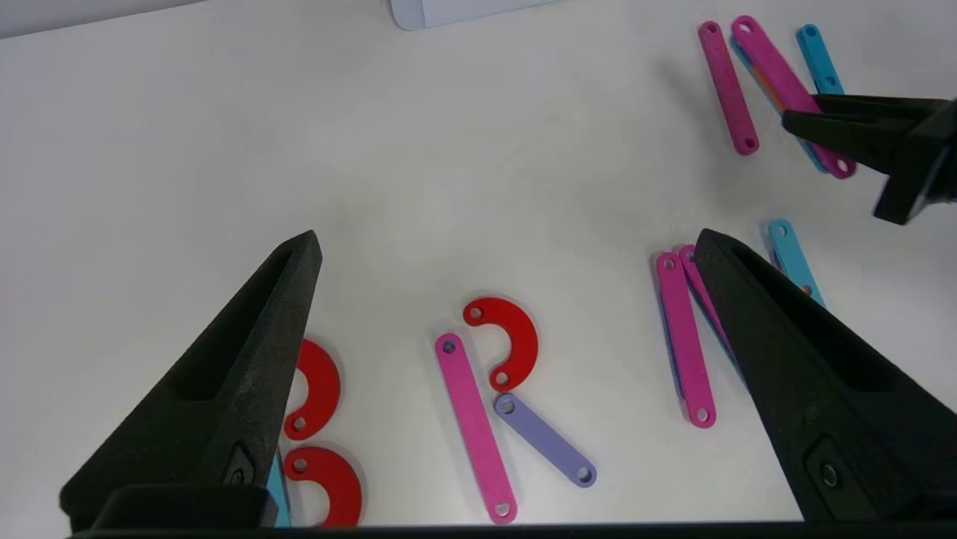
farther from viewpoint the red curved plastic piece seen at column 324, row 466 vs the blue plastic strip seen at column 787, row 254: The blue plastic strip.
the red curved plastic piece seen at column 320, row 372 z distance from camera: 33cm.
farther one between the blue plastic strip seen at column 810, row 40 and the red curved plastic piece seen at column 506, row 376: The blue plastic strip.
